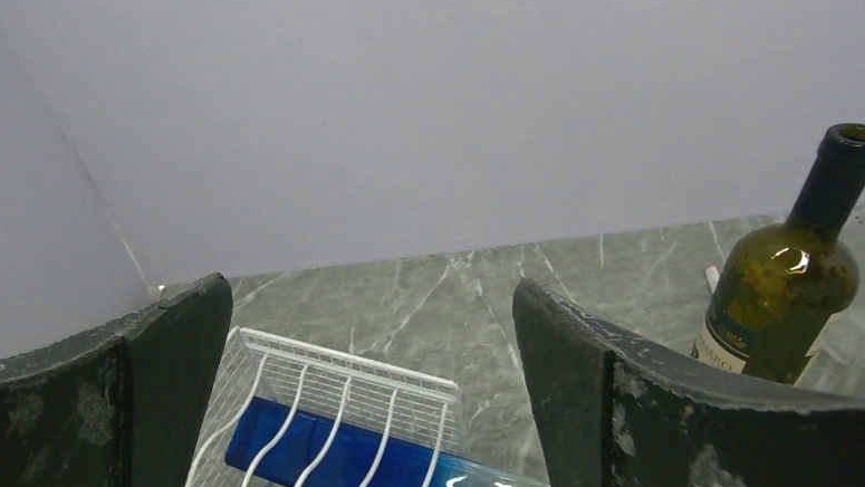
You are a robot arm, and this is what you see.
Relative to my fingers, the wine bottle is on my right.
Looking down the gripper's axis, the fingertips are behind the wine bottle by 95 millimeters.
